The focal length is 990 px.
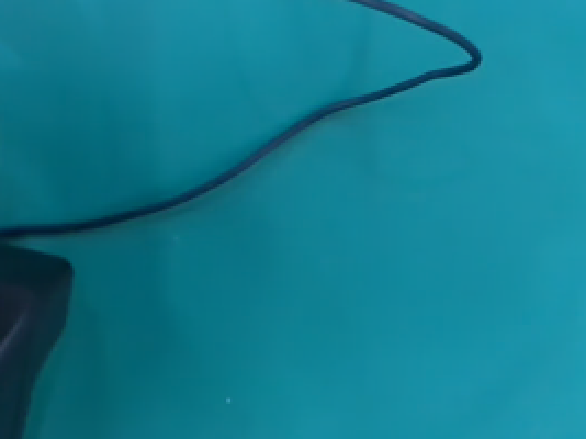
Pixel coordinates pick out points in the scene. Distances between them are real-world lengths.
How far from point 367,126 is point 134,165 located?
10.4cm

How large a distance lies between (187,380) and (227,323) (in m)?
0.03

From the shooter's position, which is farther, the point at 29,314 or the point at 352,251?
the point at 352,251

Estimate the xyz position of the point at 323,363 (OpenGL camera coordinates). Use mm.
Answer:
(14, -64, -446)

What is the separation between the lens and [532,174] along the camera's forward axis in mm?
433

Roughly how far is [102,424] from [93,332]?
4.1 cm

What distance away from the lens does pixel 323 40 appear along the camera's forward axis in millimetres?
441

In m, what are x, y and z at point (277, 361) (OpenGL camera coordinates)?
(-0.007, -0.063, -0.448)

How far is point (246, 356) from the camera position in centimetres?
44.9

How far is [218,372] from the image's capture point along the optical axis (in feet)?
1.48

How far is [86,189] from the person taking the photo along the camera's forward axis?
45.3cm

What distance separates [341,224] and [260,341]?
6.3 centimetres

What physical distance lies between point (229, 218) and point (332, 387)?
0.09m

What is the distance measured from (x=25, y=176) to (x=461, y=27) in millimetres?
204

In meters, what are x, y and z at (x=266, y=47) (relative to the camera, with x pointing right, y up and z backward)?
(-0.012, 0.076, -0.443)

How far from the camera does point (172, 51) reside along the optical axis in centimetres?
44.7

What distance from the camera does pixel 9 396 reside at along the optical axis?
15.26 inches

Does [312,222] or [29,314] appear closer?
[29,314]

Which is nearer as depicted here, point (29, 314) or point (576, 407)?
point (29, 314)

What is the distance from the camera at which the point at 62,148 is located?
1.486 feet

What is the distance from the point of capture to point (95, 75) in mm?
450
